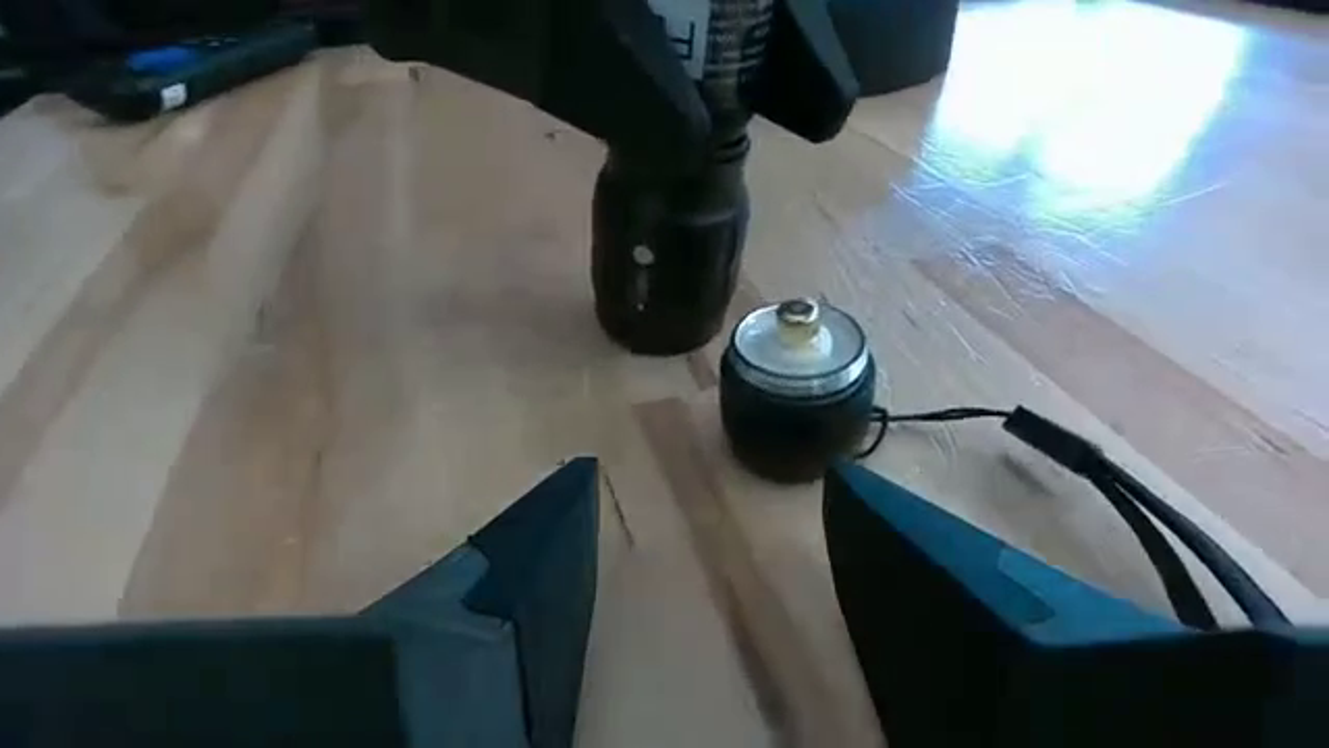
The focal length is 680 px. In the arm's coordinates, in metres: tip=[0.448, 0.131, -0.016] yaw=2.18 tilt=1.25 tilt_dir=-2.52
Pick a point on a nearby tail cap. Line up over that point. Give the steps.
Nearby tail cap: at (798, 389)
Spot straight below the gripper: (728, 532)
Offset right in the image ~ 0.013 m
Offset up in the image ~ 0.015 m
Image right, in the arm's axes = (cos(yaw), sin(yaw)) = (cos(2.18), sin(2.18)) = (-0.572, 0.820)
Image up, in the arm's axes = (-sin(yaw), cos(yaw)) = (-0.820, -0.572)
Move = offset right * image right + offset up * image up = 0.013 * (-0.572, 0.820) + 0.015 * (-0.820, -0.572) = (-0.020, 0.002) m
New position = tip + move = (0.448, 0.131) + (-0.020, 0.002) = (0.428, 0.133) m
Length of the move = sqrt((-0.020)**2 + 0.002**2) = 0.02010 m
Lined up before the move (within 0.02 m)? 0.02010 >= 0.02, so no
